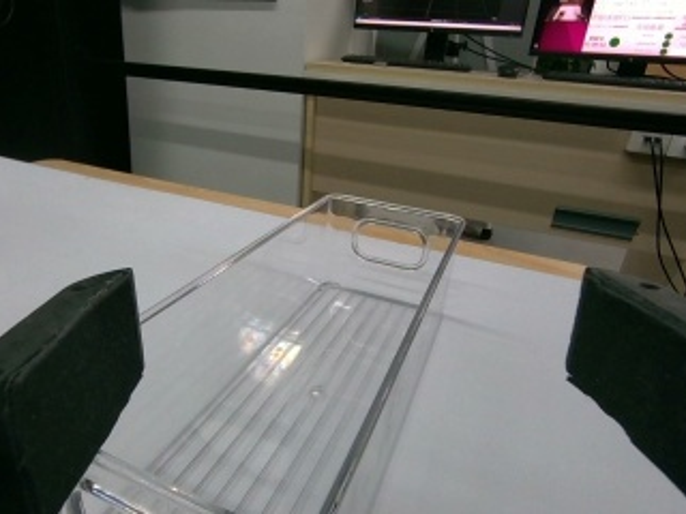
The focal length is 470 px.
Looking at point (642, 262) and point (277, 363), the one further back is point (642, 262).
Between point (541, 236) and point (54, 384), the one lying at greater depth is point (541, 236).
From the viewpoint of this photo, point (374, 110) is 4.8 feet away.
Between point (28, 230) and point (114, 76), the one more in the foreground is point (28, 230).
The 3D distance between point (28, 230) and point (54, 384) comes to 1.4 feet.
